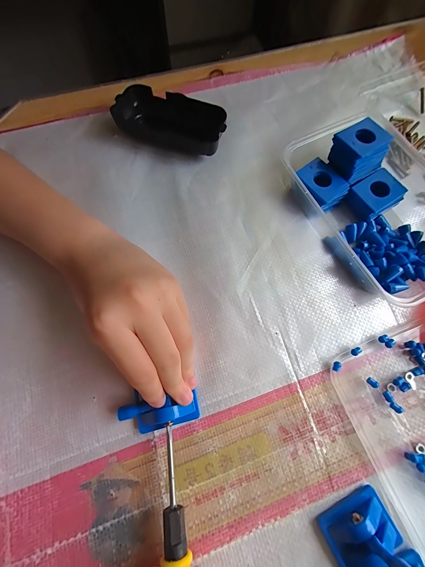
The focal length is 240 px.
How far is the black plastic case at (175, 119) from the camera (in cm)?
25.5
